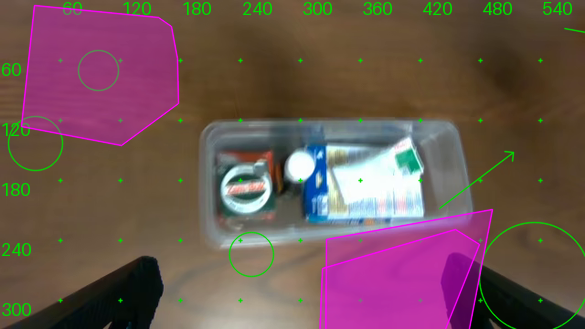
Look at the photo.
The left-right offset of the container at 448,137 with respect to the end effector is 20.2 cm to the right.
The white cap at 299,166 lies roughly 23.4 cm from the fingertips.
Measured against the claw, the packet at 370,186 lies right.
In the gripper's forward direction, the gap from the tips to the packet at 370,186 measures 26.3 cm.
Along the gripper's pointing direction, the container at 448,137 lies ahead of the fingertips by 29.6 cm.
